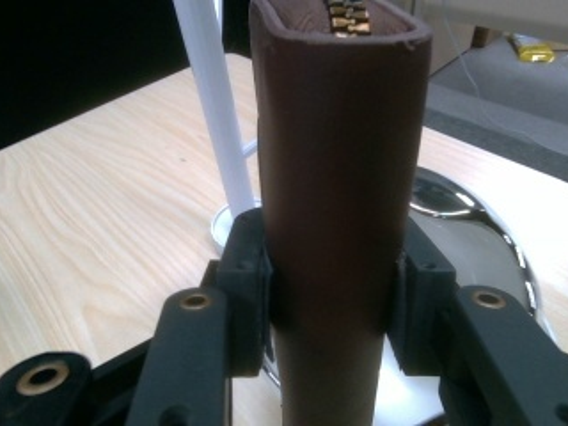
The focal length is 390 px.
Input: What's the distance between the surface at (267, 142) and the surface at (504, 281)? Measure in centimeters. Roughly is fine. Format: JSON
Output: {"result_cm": 13}
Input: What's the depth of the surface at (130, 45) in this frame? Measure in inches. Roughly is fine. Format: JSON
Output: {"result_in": 25}
